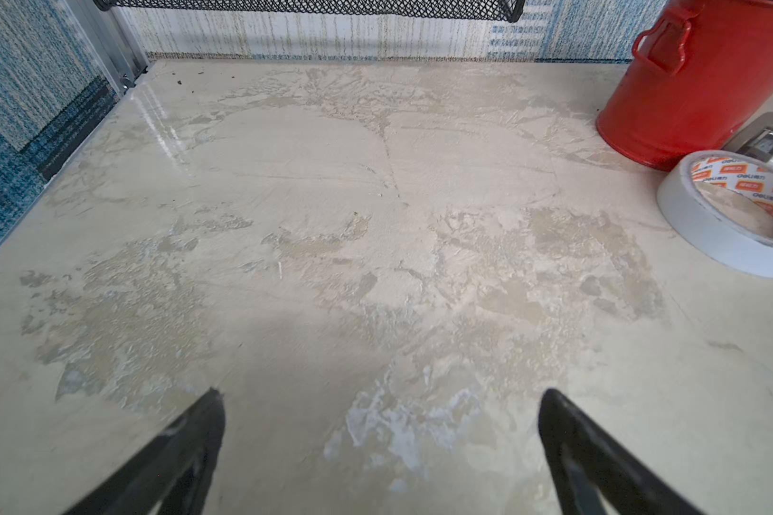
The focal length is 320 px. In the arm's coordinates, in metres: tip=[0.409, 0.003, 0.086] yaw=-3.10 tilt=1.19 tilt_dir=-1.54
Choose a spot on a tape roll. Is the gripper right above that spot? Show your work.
Tape roll: at (758, 255)
Where the gripper would land: (375, 447)
Offset right in the image ≈ 0.239 m
Offset up in the image ≈ 0.089 m
Image right, in the arm's axes = (cos(yaw), sin(yaw)) = (cos(-3.10), sin(-3.10)) = (-0.999, -0.042)
Image up, in the arm's axes = (-sin(yaw), cos(yaw)) = (0.042, -0.999)
Move = offset right · image right + offset up · image up = 0.239 · (-0.999, -0.042) + 0.089 · (0.042, -0.999) = (-0.235, -0.099) m
Goal = tip + move = (0.409, 0.003) + (-0.235, -0.099) = (0.174, -0.096) m
Length of the move = √((-0.235)² + (-0.099)²) = 0.255 m
Lined up (within 0.02 m)? 0.255 ≥ 0.02, so no
